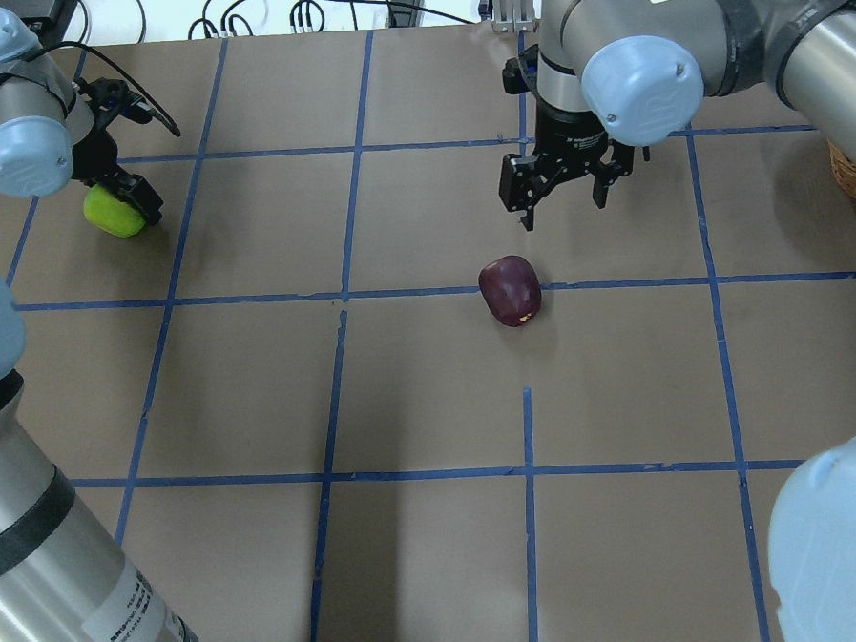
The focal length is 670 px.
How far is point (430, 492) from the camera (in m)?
0.779
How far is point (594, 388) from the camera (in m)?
0.826
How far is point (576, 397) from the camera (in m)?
0.822
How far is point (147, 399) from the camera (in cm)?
84.9
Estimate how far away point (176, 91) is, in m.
1.059
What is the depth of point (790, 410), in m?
0.798
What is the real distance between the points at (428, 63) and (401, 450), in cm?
60.7
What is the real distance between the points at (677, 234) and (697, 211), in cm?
4.7
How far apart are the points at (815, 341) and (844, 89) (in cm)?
49.2
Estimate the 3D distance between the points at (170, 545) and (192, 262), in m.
0.375
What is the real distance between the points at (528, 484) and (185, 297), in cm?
52.7
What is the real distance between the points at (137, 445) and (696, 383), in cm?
69.5
